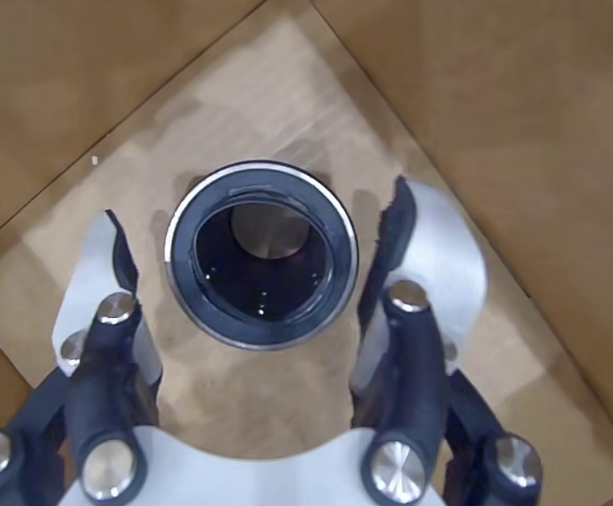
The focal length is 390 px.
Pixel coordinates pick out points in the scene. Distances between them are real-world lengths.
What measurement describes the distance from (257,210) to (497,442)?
114 mm

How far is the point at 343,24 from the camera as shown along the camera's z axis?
0.14 metres

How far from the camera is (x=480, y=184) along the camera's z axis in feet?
0.45

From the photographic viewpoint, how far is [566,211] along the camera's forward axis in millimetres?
99

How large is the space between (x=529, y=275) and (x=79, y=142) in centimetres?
18.8

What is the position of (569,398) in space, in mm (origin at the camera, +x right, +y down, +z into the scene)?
(119, 66, 186)

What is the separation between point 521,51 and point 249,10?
0.12m

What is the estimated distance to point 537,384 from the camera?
0.18 m

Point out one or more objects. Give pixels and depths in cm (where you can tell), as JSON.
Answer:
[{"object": "box", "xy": [493, 38], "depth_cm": 7.4}, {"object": "cylinder", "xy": [260, 255]}]

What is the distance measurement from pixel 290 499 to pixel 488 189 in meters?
0.11

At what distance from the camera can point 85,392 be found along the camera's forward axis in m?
0.07

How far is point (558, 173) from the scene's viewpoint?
0.295 feet

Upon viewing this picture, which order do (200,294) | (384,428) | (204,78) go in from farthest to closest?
(204,78) > (200,294) > (384,428)

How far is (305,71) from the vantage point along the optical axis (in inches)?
6.01

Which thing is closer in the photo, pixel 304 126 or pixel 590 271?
pixel 590 271

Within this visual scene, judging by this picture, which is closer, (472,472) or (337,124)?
(472,472)

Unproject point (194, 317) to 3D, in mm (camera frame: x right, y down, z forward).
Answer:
(-30, 17, 102)

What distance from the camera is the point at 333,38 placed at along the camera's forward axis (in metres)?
0.15
